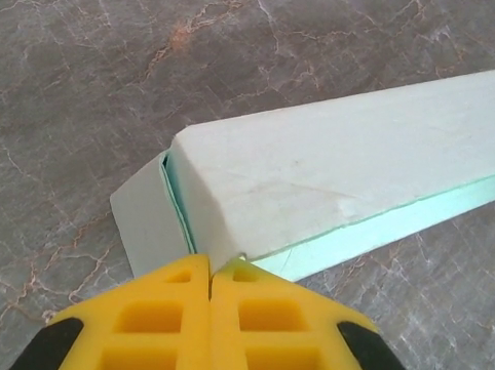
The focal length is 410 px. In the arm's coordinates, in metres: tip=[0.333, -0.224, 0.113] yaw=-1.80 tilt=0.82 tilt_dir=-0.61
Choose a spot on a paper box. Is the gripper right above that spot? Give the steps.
Paper box: pixel (298, 189)
Going straight down, the gripper lands at: (145, 267)
Offset right in the image: about 0.021 m
Offset up in the image: about 0.020 m
Image right, in the arm's axes = (cos(yaw), sin(yaw)) = (cos(-1.80), sin(-1.80)) = (-0.227, -0.974)
Image up, in the arm's axes = (-sin(yaw), cos(yaw)) = (0.974, -0.227)
Move = offset right * image right + offset up * image up = 0.021 * (-0.227, -0.974) + 0.020 * (0.974, -0.227) = (0.015, -0.025) m
Goal = tip + move = (0.333, -0.224) + (0.015, -0.025) = (0.348, -0.249) m
Distance to move = sqrt(0.015^2 + (-0.025)^2) = 0.029 m
Lined up (within 0.02 m)? 0.029 >= 0.02, so no
